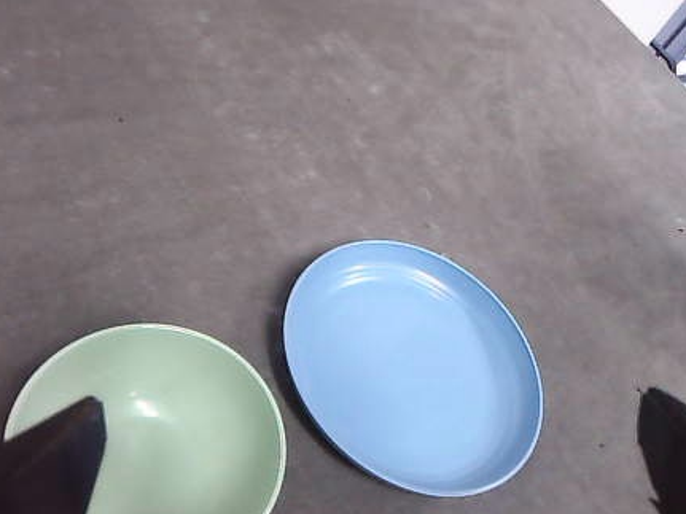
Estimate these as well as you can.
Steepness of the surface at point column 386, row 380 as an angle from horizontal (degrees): 2
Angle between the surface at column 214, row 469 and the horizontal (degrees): 35
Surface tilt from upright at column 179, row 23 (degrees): 90
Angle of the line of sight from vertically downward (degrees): 44
